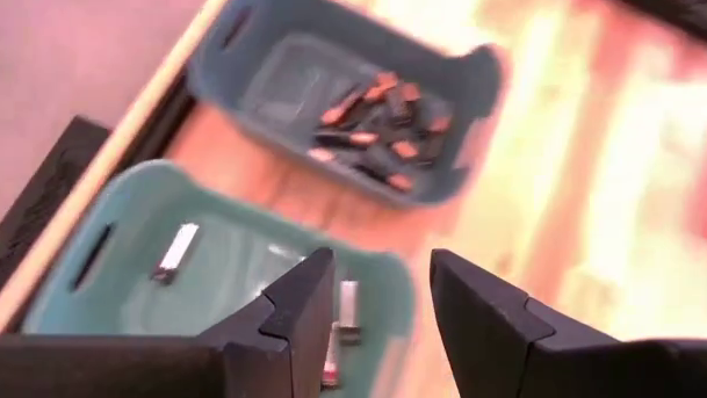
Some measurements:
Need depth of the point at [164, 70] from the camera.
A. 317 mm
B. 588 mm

A

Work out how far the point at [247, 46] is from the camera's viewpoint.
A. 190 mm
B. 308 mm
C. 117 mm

B

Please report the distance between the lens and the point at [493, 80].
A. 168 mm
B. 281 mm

B

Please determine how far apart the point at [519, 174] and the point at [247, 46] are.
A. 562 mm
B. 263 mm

B

